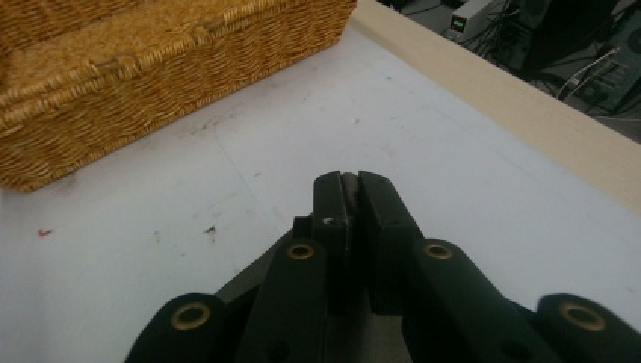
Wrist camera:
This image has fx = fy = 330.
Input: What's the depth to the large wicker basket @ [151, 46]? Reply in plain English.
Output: 254 millimeters or so.
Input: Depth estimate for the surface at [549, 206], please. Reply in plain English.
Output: About 231 millimeters from the camera.
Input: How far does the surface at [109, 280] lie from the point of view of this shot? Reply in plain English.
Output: Estimated at 228 millimeters.
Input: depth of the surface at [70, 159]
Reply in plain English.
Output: Approximately 280 millimeters.
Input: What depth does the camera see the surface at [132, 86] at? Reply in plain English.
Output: Looks like 258 millimeters.
